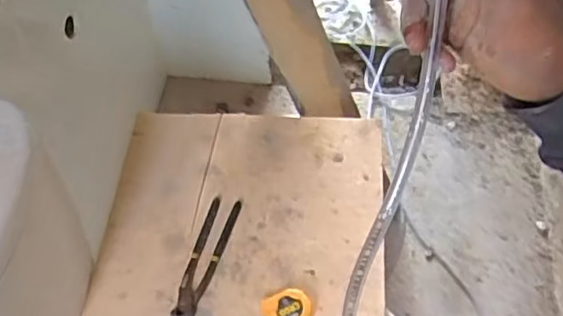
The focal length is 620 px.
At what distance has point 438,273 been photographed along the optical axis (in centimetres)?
146.9

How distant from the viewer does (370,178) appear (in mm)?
1095

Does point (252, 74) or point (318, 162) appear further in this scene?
point (252, 74)

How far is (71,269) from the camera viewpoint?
107.5cm

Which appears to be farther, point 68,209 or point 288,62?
point 288,62

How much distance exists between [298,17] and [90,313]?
0.68m

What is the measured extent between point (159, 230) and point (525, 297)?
34.55 inches

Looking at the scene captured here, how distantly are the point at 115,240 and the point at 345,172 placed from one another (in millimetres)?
414

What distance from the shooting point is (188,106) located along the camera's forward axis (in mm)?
1976

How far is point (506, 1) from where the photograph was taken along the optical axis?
324mm

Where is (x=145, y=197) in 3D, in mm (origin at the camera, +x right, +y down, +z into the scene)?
(-240, 69, 1097)

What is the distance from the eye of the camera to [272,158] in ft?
3.69

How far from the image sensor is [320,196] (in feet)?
3.57

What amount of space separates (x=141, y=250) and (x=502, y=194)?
0.97 meters

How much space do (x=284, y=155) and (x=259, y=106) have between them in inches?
29.87

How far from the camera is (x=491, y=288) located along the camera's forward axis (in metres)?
1.44

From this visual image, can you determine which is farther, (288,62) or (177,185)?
(288,62)

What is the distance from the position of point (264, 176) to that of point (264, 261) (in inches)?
6.22

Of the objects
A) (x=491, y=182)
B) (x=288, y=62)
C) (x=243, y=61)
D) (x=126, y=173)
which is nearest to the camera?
(x=126, y=173)

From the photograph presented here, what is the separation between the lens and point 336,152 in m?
1.13

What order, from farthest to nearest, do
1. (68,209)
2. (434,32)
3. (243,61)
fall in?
(243,61)
(68,209)
(434,32)

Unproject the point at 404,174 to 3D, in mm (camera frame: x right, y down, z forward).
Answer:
(77, 10, 387)

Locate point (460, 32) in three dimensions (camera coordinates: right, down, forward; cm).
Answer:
(11.3, -7.9, 38.8)
